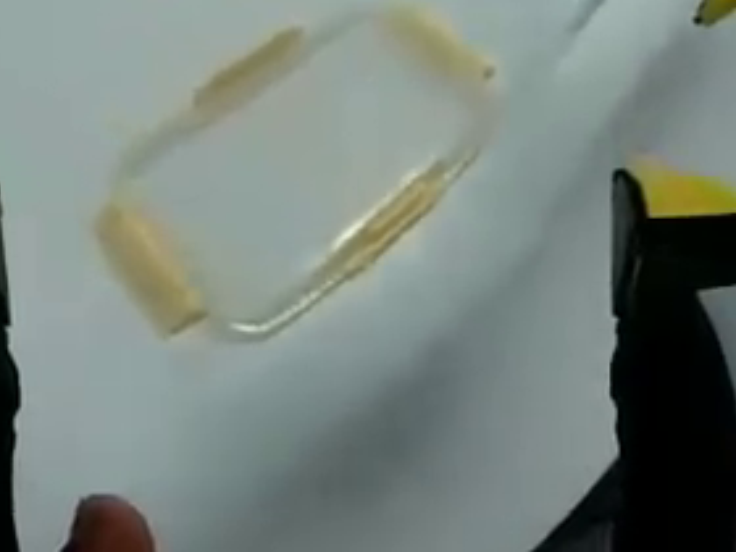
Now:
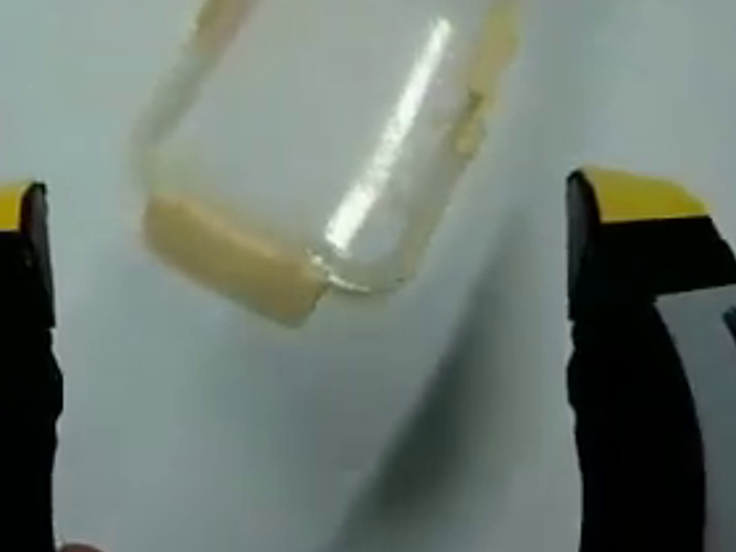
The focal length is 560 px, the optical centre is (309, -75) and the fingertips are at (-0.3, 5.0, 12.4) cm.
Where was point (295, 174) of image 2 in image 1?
[220, 236]
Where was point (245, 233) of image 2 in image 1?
[162, 254]
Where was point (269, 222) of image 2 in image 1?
[182, 254]
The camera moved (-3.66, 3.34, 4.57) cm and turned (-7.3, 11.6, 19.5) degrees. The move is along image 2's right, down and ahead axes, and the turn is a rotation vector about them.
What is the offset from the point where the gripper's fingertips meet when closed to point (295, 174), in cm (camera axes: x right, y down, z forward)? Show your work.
In image 1: (220, 236)
Lens distortion: large, but it has little effect on this depth
Corrected for the turn = (220, 236) rotated by (7.3, -11.6, -19.5) degrees = (207, 188)
Disparity in x = 207 - 295 = -88 px
Pixels from centre = 207 - 309 = -102 px
Depth = (focal length * move right - pixels from centre * move ahead) / disparity = (560 * (-3.66) - (-102) * 4.57) / (-88) = (-2049.6 - (-466.14)) / (-88) = -1583.46 / (-88) = 18.0 cm
Right of the camera ~ -0.5 cm
Down from the camera ~ 8.6 cm
From the fingertips = (right, down, depth) - fingertips = (-0.5, 8.6, 18.0) - (-0.3, 5.0, 12.4) = (-0.2, 3.6, 5.6) cm
Between the fingers? no
